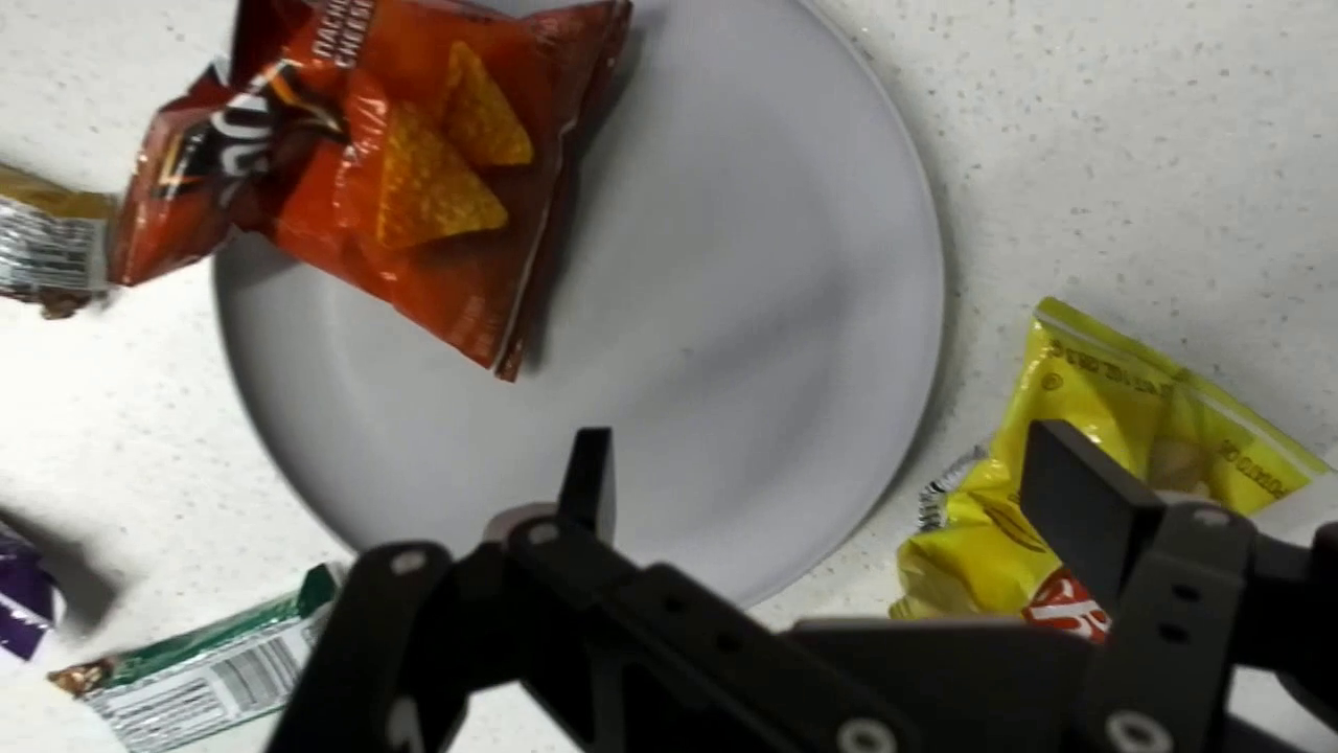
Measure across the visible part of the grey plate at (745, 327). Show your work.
Physical size ≈ 26.1 cm
Edges: (329, 524), (920, 167)
Apparent size = √((920 − 329)² + (524 − 167)²) = 690 px
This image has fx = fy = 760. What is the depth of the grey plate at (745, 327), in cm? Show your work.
Depth = focal length × physical size / apparent size = 760 × 26.1 / 690 = 28.7 cm
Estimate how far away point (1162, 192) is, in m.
0.278
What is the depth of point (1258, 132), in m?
0.272
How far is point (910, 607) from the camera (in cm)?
25.8
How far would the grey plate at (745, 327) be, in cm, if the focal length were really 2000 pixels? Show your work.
Depth = focal length × physical size / apparent size = 2000 × 26.1 / 690 = 75.7 cm
